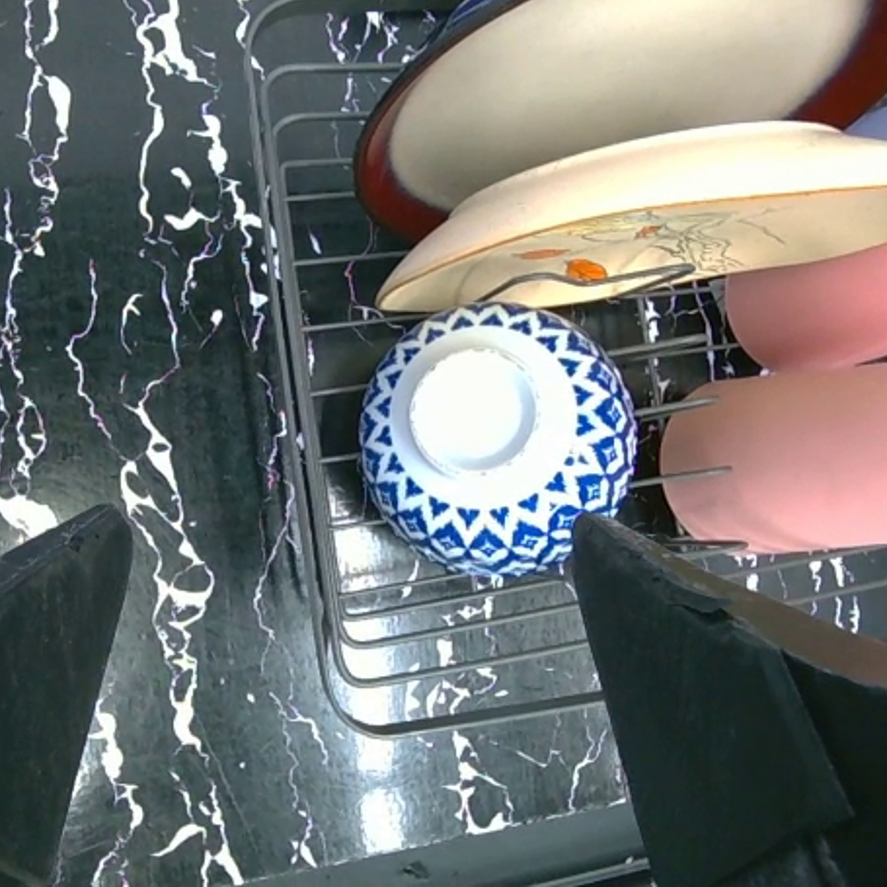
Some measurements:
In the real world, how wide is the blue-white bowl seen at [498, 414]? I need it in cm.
10.4 cm

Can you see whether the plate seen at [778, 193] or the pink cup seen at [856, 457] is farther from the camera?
The pink cup

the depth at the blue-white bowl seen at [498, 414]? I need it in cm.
27.1 cm

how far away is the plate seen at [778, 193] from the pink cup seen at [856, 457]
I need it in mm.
130 mm

